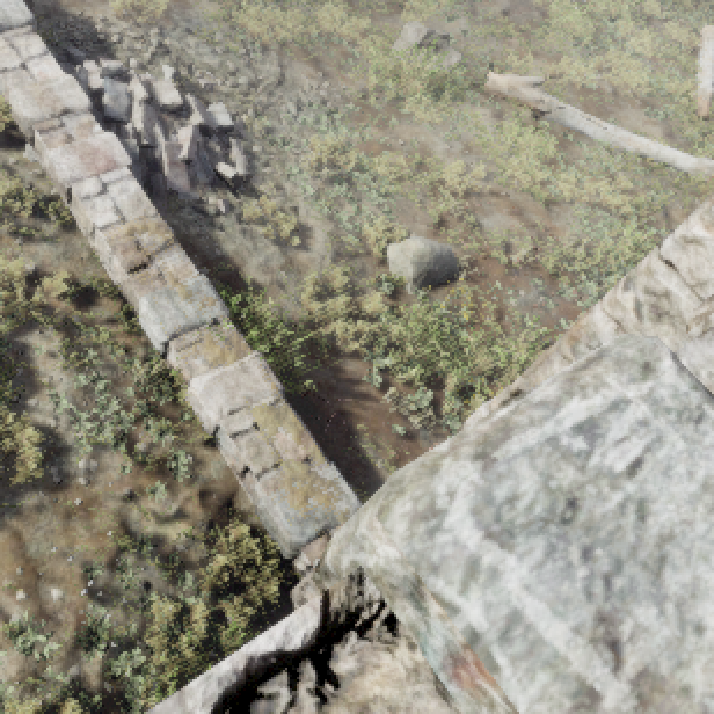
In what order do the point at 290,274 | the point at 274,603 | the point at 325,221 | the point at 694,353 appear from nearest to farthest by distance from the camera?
the point at 694,353
the point at 274,603
the point at 290,274
the point at 325,221

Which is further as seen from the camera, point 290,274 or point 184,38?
point 184,38

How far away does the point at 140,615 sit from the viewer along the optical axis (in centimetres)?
683

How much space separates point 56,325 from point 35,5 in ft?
20.7

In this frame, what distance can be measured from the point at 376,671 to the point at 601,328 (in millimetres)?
2273

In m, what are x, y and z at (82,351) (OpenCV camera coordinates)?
(-3.11, -0.07, 7.97)

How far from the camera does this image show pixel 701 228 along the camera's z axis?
2.64 m

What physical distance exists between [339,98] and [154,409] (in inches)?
289

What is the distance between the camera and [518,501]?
111 cm

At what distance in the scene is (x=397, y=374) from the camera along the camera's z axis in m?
9.91

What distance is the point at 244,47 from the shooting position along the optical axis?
41.4 ft

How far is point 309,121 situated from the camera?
1218 centimetres

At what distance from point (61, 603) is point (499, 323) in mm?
6895

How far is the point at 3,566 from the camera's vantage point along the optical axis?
6.52 meters

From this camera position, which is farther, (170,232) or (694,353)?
(170,232)

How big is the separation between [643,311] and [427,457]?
2062mm

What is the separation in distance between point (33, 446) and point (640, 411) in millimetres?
7023

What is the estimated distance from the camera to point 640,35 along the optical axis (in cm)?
1645

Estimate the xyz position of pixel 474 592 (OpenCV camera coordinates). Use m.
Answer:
(0.15, 0.31, 1.04)

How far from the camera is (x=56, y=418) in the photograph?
746 centimetres

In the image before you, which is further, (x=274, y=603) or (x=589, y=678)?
(x=274, y=603)

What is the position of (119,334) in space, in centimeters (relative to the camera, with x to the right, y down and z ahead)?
(-278, -26, 826)

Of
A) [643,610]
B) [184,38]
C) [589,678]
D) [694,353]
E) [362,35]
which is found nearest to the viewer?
[589,678]
